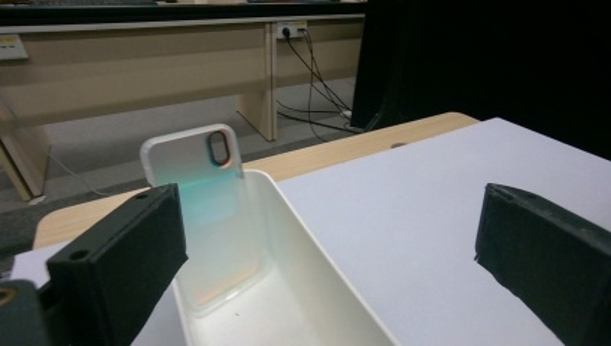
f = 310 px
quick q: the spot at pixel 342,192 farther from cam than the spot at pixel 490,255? Yes
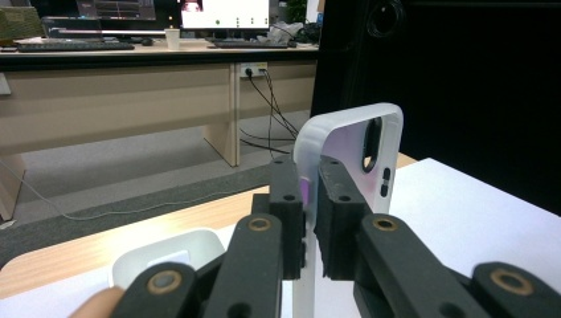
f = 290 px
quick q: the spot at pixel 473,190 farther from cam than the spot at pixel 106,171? No
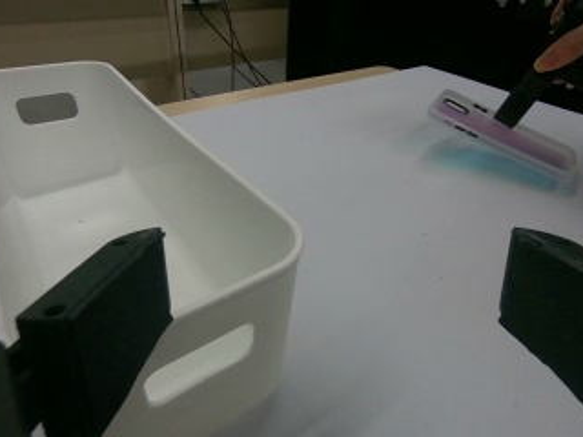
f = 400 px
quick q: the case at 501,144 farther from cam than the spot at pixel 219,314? Yes
